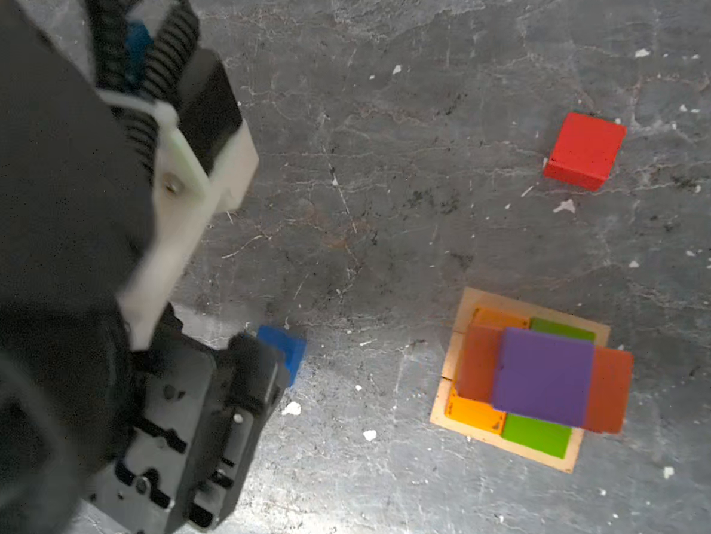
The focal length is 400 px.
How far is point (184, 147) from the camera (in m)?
0.131
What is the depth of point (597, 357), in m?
0.154
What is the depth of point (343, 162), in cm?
26.5
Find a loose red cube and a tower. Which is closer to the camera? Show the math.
Loose red cube: pixel (583, 150), depth ≈ 21.6 cm
Tower: pixel (528, 380), depth ≈ 14.7 cm
Comparison: 14.7 < 21.6
Closer: tower
